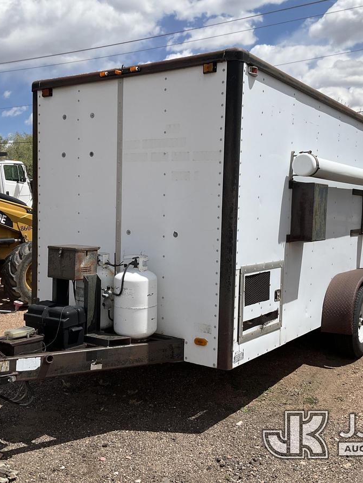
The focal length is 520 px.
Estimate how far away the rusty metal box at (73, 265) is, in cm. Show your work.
Edges: (47, 262), (97, 262)
True span ≈ 37.8 cm
Span in the image = 97 − 47 = 50 px
Distance from the camera = focal length × true span ÷ span in the image = 520 × 37.8 ÷ 50 = 393.1 cm
